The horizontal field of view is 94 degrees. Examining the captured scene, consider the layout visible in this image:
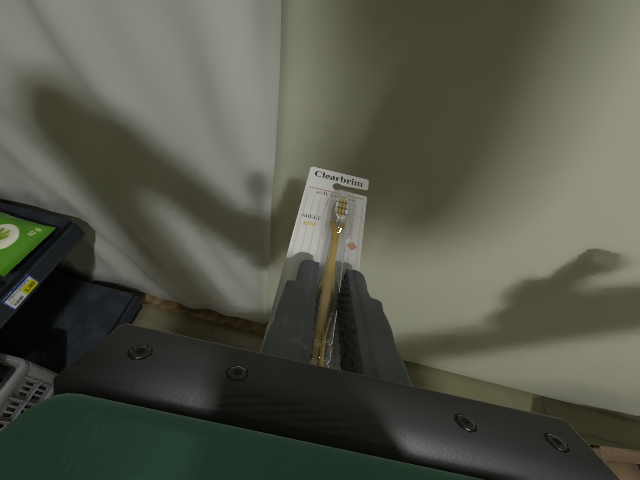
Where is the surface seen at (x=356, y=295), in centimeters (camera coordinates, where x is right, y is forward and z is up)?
(1.8, 14.5, -2.7)

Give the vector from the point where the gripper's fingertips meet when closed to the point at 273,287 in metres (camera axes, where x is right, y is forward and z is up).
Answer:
(-0.136, 0.658, -0.107)

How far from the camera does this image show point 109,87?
1.379ft

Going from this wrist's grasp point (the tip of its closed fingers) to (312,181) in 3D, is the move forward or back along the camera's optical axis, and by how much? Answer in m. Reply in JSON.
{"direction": "forward", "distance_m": 0.058}

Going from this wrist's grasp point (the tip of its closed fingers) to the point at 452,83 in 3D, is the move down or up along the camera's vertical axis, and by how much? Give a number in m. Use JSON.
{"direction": "up", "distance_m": 0.210}

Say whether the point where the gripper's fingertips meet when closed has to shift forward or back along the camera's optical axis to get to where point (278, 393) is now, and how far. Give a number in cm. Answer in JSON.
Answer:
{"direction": "back", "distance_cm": 12.3}

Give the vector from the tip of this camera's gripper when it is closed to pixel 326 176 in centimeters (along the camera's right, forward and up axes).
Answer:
(0.0, 6.3, 7.9)

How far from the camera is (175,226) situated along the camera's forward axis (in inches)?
26.87

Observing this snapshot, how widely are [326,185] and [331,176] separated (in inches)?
0.45

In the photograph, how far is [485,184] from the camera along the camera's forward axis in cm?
44.8

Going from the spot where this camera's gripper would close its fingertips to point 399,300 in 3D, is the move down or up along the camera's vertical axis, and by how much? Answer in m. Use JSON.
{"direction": "down", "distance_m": 0.127}

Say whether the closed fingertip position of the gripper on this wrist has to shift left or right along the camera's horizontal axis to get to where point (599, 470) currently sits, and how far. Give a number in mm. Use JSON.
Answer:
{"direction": "right", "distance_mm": 52}

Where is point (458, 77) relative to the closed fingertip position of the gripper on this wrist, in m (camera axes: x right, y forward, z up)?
(0.154, 0.161, 0.213)

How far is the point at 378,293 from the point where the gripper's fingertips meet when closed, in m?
0.599

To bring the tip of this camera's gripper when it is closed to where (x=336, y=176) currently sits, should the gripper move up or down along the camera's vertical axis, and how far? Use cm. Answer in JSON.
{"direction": "up", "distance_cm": 7.9}

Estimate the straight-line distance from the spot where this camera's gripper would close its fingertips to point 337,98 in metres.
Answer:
0.296

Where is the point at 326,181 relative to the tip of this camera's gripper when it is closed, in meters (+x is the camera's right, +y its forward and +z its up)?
(0.000, 0.060, 0.074)

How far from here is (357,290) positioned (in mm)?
150

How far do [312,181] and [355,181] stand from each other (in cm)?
3.6
